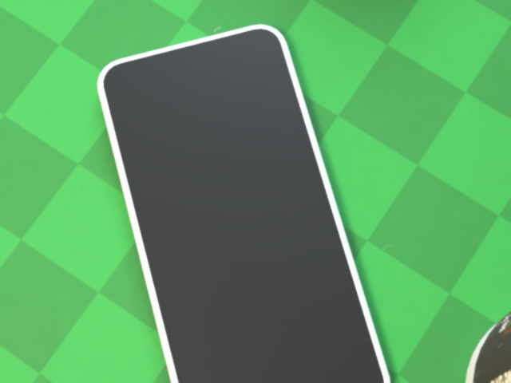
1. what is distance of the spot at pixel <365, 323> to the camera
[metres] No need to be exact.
0.38 meters.
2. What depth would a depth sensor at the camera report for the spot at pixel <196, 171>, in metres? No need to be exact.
0.40 meters.
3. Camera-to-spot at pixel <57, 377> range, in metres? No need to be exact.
0.39 meters.
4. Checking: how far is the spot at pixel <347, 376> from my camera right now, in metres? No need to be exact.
0.38 meters.
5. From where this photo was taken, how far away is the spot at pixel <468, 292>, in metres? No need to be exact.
0.39 meters.
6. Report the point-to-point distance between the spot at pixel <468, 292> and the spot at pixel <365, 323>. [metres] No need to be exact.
0.04 meters.
